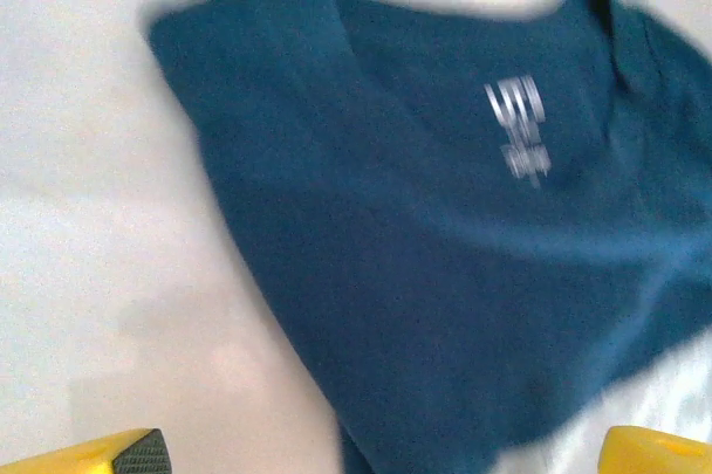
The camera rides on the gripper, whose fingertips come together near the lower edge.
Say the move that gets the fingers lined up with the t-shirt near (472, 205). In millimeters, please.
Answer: right 33, up 24
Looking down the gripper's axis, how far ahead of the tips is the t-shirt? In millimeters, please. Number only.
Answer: 92
